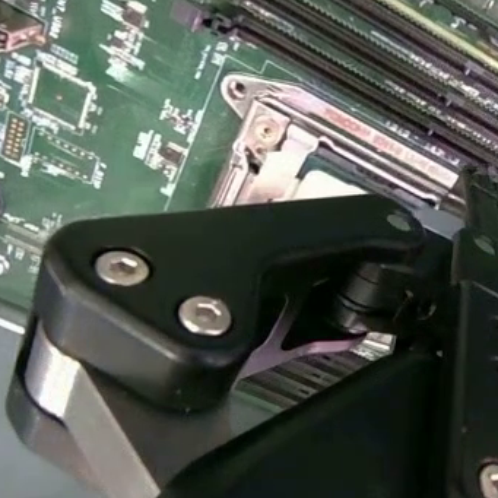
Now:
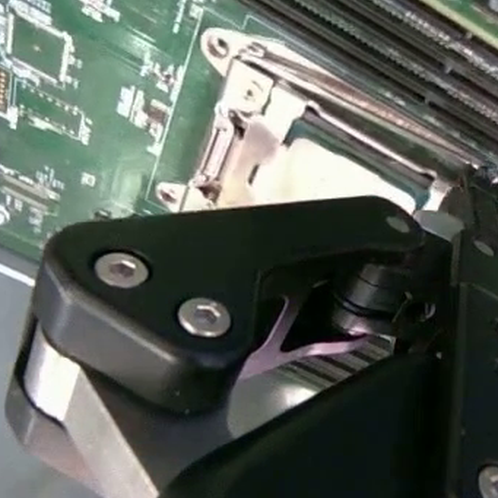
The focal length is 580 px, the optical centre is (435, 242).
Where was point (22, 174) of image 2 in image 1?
[28, 222]
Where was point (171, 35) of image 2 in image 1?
[193, 81]
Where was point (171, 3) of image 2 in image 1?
[195, 52]
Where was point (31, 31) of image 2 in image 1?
[55, 82]
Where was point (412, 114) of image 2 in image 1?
[415, 146]
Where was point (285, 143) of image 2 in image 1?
[298, 177]
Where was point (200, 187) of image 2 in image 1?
hidden
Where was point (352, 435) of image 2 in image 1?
on the gripper
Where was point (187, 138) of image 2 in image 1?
[202, 176]
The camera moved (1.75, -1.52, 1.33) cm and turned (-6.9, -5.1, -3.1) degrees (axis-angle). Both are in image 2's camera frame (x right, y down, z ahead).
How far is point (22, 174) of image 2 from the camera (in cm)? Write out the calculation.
Match in image 1: (28, 222)
Lens distortion: too large to triangulate
Depth ≈ 18.7 cm
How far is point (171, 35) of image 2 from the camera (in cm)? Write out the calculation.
Match in image 1: (193, 81)
Lens distortion: small
Without the rotation = (193, 81) rotated by (6.9, 5.1, 3.1) degrees = (254, -2)
Shift in x = 254 - 171 = 83 px
Pixels from centre = 254 - 435 = -181 px
Depth = (focal length * move right - pixels from centre * move ahead) / shift = (580 * 1.75 - (-181) * 1.33) / 83 = (1015 - (-240.73)) / 83 = 1255.73 / 83 = 15.1 cm
